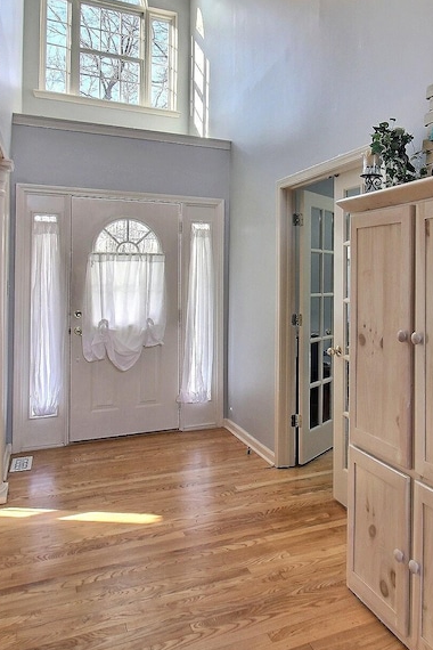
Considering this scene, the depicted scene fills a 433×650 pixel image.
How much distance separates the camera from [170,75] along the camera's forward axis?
245 inches

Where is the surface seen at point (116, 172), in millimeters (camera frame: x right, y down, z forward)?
(-886, -1393, 4536)

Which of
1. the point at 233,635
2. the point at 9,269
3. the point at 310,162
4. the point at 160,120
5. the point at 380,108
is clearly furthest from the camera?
the point at 160,120

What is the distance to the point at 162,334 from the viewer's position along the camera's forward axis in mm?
4762

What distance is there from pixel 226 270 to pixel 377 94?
260 centimetres

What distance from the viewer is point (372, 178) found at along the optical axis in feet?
7.20

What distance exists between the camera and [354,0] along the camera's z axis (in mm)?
2673

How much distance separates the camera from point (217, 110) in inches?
204

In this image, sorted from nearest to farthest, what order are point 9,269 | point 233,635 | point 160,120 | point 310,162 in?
point 233,635, point 310,162, point 9,269, point 160,120

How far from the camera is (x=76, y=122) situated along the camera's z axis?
170 inches

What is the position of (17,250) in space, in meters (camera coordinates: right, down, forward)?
(-1.61, -0.64, 4.30)

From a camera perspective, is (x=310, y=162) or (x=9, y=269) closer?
(x=310, y=162)

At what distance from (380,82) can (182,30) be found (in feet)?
15.1

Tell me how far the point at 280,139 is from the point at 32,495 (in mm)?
3043

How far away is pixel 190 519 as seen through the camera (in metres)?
3.11

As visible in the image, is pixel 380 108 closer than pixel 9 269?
Yes

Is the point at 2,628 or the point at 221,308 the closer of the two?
the point at 2,628

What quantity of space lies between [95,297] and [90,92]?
295 centimetres

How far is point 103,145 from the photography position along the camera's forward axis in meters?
4.47

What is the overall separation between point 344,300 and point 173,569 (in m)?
1.71

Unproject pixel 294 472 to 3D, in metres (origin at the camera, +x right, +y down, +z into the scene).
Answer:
(0.59, 1.07, 3.79)

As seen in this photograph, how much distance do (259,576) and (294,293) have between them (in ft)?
6.30

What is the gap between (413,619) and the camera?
6.24ft
